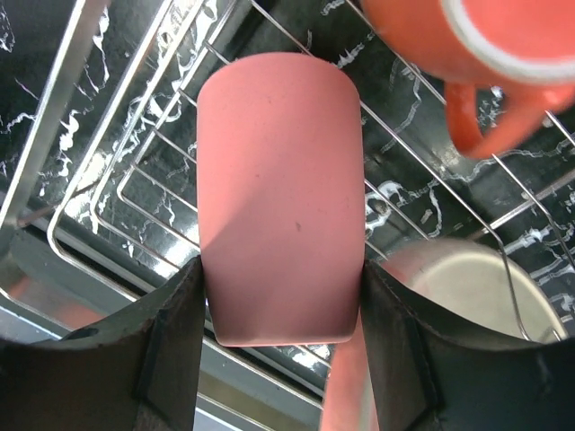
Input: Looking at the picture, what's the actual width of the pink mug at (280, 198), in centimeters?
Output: 6.3 cm
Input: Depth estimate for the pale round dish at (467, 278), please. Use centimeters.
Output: 19.1 cm
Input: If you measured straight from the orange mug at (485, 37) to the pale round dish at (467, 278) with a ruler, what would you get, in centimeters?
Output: 14.9 cm
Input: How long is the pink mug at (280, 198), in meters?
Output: 0.103 m
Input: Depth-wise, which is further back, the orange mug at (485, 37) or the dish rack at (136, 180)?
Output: The dish rack
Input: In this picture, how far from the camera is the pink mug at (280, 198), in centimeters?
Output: 11.9 cm
